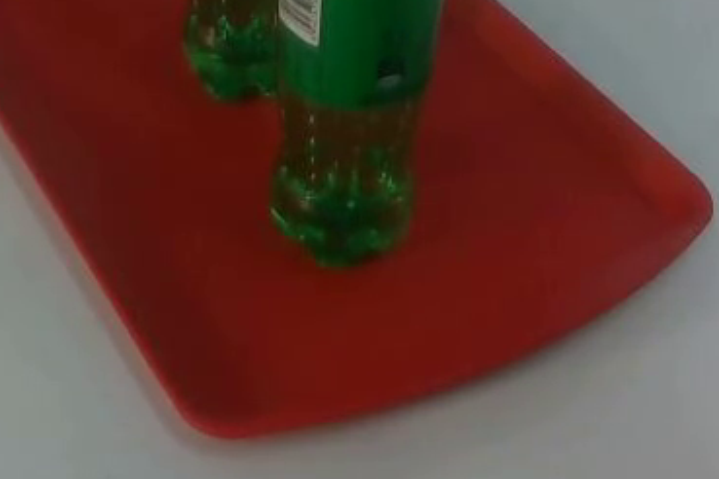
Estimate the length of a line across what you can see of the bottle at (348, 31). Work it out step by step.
True size ≈ 5.5 cm
Edges: (281, 30), (435, 34)
Size in the image = √((435 − 281)² + (34 − 30)²) = 154 px
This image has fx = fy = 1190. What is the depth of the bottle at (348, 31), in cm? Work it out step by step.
Distance from the camera = focal length × true size / size in the image = 1190 × 5.5 / 154 = 42.5 cm
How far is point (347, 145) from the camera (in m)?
0.47
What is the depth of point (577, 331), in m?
0.49
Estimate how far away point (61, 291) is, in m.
0.51
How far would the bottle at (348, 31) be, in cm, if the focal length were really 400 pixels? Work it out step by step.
Distance from the camera = focal length × true size / size in the image = 400 × 5.5 / 154 = 14.3 cm
